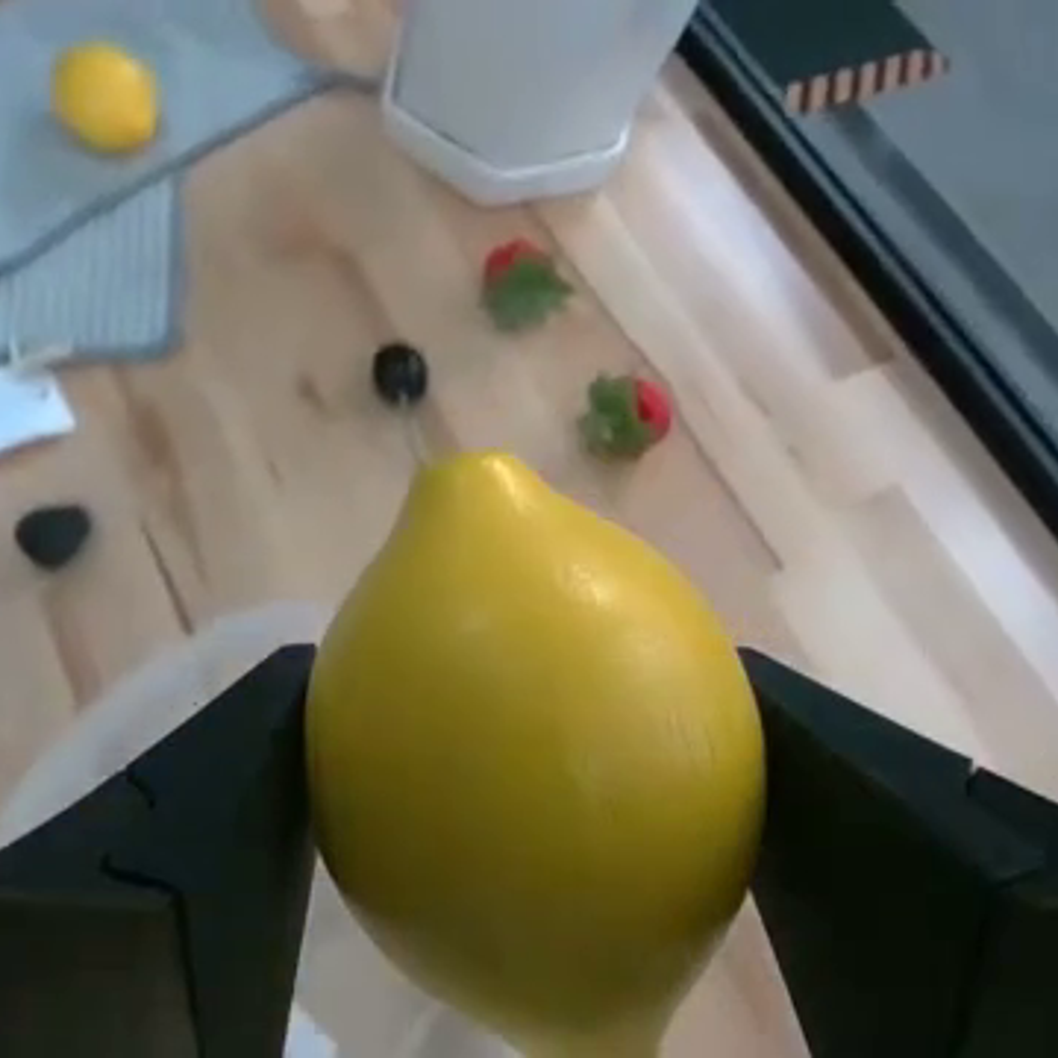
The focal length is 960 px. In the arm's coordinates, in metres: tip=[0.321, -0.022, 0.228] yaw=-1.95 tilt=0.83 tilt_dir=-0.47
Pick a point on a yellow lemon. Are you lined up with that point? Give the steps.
Yellow lemon: at (527, 747)
Going straight down, the gripper lands at: (543, 689)
Gap right in the image: about -0.007 m
Gap up in the image: about -0.013 m
Image right, in the arm's axes = (cos(yaw), sin(yaw)) = (cos(-1.95), sin(-1.95)) = (-0.370, -0.929)
Image up, in the arm's axes = (-sin(yaw), cos(yaw)) = (0.929, -0.370)
Move = gap right * image right + gap up * image up = -0.007 * (-0.370, -0.929) + (-0.013) * (0.929, -0.370) = (-0.009, 0.011) m
New position = tip + move = (0.321, -0.022) + (-0.009, 0.011) = (0.312, -0.011) m
Length of the move = sqrt((-0.009)^2 + 0.011^2) = 0.014 m
Lined up (within 0.02 m)? 0.014 < 0.02, so yes
